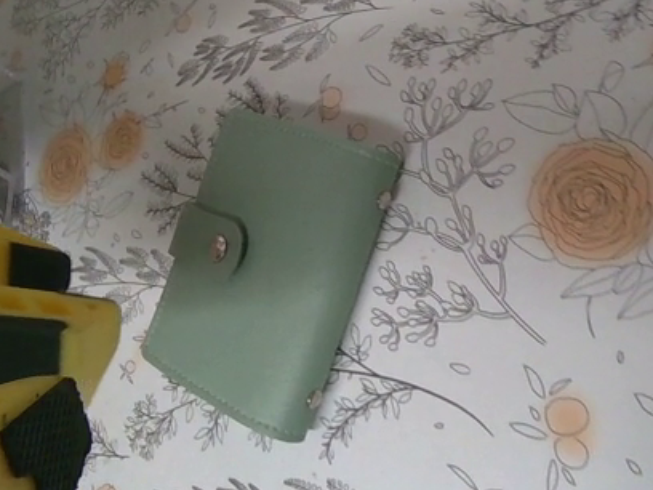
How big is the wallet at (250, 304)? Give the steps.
Real size ≈ 10.4 cm
Endpoints: (216, 408), (310, 130)
Apparent size = sqrt((310 - 216)^2 + (408 - 130)^2) = 293 px
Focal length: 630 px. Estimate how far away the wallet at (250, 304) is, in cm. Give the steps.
Depth = focal length * real size / apparent size = 630 * 10.4 / 293 = 22.4 cm
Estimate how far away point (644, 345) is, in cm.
17.9
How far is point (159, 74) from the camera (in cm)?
29.9
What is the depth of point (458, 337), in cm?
20.5
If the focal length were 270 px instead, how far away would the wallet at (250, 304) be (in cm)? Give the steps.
Depth = focal length * real size / apparent size = 270 * 10.4 / 293 = 9.6 cm
